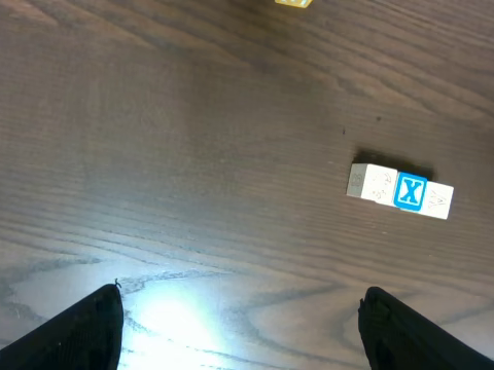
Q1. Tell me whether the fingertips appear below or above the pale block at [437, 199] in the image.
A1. below

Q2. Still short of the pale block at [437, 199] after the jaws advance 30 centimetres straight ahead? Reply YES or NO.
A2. NO

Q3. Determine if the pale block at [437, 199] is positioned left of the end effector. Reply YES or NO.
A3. NO

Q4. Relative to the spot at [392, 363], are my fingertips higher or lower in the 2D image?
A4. higher

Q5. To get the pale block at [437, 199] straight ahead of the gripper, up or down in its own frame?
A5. down

